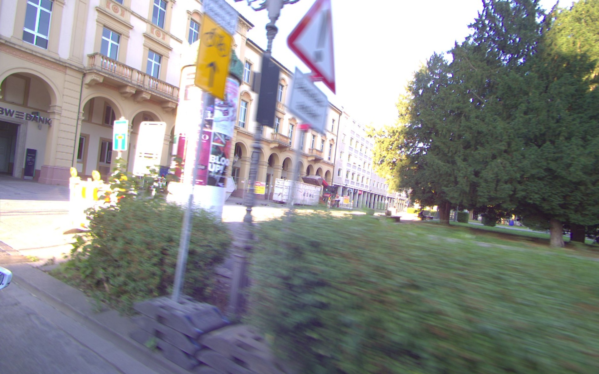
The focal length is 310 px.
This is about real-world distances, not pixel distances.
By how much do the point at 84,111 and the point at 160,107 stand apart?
5.48 metres

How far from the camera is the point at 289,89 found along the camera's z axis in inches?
75.7

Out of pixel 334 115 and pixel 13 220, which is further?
pixel 13 220

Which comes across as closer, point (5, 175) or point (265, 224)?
point (265, 224)

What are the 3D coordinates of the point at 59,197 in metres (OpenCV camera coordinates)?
(-10.31, 0.09, 13.16)

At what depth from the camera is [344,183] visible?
188 ft

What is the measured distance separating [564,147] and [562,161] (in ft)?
2.12

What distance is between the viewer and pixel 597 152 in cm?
1196

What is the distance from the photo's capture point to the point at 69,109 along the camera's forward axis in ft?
61.4

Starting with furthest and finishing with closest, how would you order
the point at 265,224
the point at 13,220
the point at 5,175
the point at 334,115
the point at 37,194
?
the point at 5,175, the point at 37,194, the point at 13,220, the point at 265,224, the point at 334,115

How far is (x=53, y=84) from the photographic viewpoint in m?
18.0

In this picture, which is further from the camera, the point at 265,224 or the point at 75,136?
the point at 75,136

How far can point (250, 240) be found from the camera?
306 inches

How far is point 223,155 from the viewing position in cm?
737

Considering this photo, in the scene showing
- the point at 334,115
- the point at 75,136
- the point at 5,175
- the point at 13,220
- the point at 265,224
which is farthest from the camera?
the point at 5,175

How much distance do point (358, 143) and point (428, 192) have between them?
38.3 metres

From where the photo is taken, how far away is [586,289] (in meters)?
2.10

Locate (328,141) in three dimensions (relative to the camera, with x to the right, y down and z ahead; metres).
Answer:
(0.21, -0.39, 2.32)

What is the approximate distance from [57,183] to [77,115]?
13.8ft

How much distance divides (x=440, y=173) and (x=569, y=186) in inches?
210

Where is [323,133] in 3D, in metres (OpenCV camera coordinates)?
(0.17, -0.44, 2.29)

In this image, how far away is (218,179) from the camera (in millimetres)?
7288

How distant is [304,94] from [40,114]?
2629 cm
